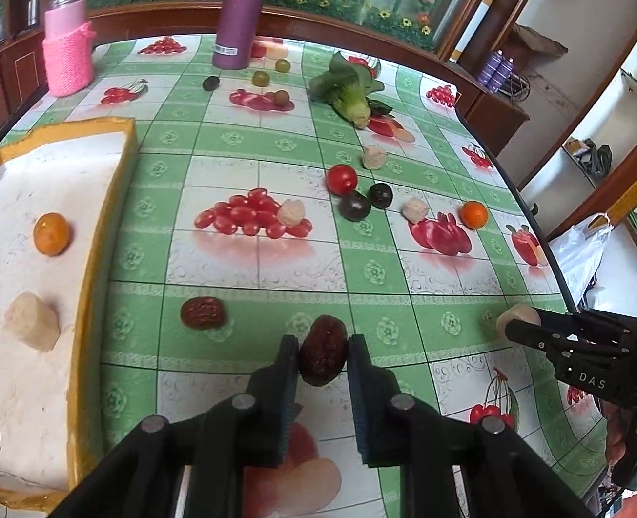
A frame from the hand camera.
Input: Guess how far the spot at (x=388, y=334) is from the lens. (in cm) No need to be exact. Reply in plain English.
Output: It's about 22 cm away.
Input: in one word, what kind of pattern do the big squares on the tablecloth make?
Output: checkered
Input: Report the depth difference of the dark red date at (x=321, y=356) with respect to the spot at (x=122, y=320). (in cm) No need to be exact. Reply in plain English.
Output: Around -5 cm, I think.
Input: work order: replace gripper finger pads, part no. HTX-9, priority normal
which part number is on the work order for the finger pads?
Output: the part number is HTX-9.
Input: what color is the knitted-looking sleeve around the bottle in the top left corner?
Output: bright pink
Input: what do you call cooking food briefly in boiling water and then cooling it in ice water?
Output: blanching
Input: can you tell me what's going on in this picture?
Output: a black two-fingered gripper is holding a wrinkled dark red date above a table with small fruits, a leafy green vegetable and a white tray with a yellowish rim on it.
